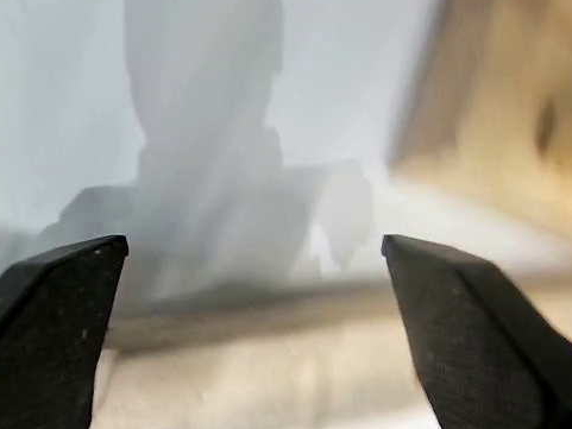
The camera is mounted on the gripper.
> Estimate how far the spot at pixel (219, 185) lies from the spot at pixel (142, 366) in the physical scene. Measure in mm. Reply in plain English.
The real-world distance between the spot at pixel (142, 366) and the spot at pixel (219, 185) is approximately 57 millimetres.
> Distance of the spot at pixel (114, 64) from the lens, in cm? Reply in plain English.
Seen from the camera, the spot at pixel (114, 64) lies at a depth of 10.4 centimetres.
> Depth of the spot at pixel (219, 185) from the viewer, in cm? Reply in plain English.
From where the picture was taken, the spot at pixel (219, 185) is about 11.6 centimetres away.
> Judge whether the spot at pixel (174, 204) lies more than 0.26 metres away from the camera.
No.
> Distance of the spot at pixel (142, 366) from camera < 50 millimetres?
No.
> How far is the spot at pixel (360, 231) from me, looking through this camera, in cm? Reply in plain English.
In camera coordinates, the spot at pixel (360, 231) has a depth of 13.6 centimetres.
